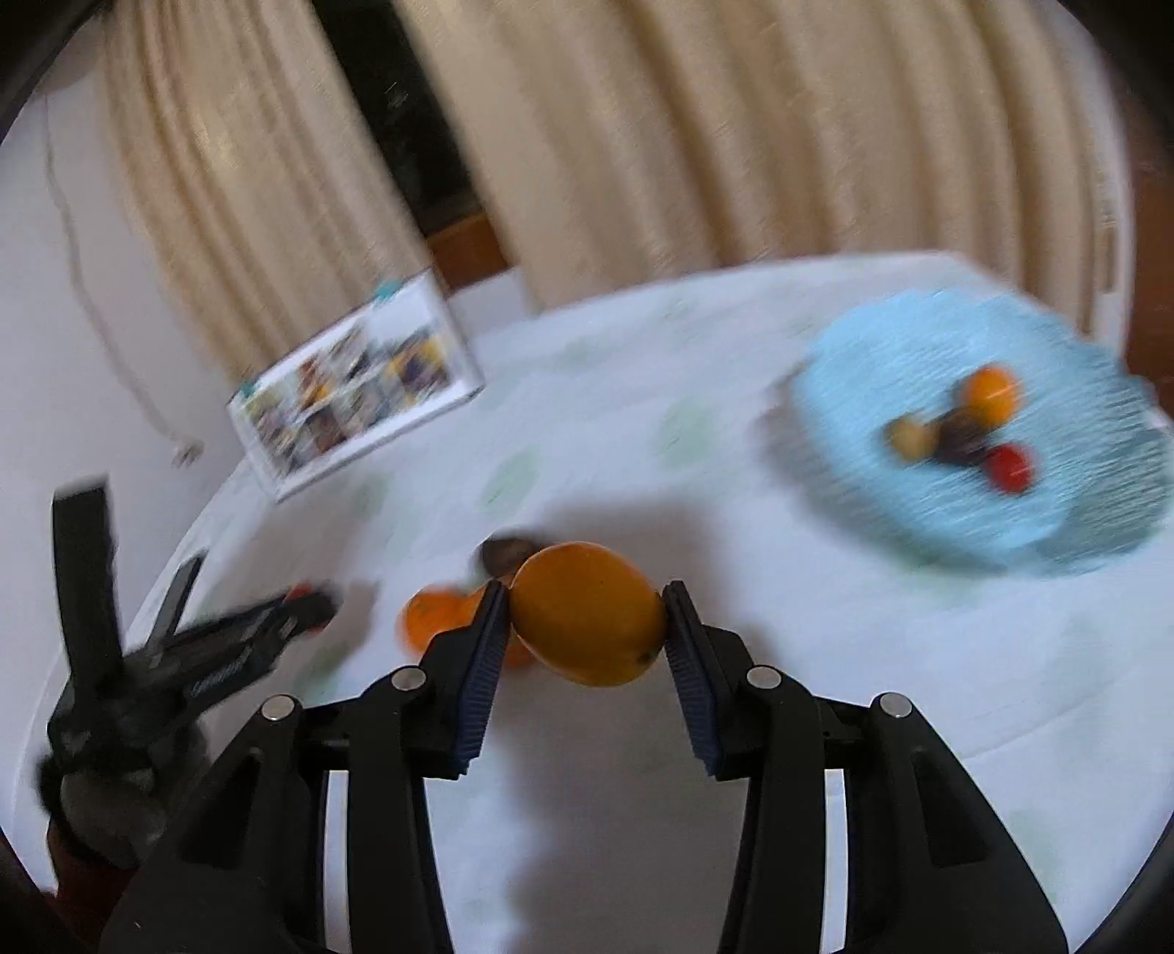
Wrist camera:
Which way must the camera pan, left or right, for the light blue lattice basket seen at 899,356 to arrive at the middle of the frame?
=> Right
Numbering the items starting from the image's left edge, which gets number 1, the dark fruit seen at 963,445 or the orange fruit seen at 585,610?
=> The orange fruit
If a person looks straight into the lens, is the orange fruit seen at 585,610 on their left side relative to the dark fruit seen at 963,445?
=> No
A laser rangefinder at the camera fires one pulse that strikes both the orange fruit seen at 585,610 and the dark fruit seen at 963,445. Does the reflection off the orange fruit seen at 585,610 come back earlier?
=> Yes
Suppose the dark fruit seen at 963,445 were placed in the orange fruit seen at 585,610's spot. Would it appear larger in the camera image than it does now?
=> Yes
